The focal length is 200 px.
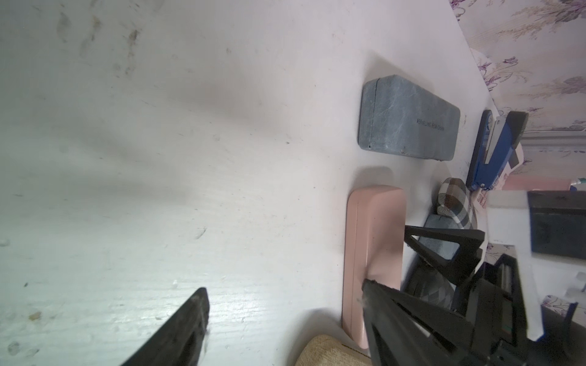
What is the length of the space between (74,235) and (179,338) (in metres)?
0.09

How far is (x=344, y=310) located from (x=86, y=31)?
29.2 cm

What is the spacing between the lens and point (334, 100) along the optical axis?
7.64 inches

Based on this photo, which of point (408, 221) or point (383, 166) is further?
point (408, 221)

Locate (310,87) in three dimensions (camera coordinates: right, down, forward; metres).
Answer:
(0.017, -0.075, 0.177)

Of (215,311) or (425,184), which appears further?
(425,184)

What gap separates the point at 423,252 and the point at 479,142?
0.32m

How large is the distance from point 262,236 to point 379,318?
10.3cm

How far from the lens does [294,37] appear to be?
6.43 inches

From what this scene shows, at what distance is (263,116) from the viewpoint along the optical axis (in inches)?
6.18

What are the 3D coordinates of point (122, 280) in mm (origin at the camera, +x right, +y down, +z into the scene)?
(-99, 56, 121)

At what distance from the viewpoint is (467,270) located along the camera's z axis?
0.728 ft

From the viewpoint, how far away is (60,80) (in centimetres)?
9.9

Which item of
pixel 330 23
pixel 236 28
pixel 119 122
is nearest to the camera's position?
pixel 119 122

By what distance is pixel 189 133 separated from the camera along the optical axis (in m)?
0.13

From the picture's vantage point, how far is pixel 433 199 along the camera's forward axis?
13.27 inches

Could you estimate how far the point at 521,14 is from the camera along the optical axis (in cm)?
31.3
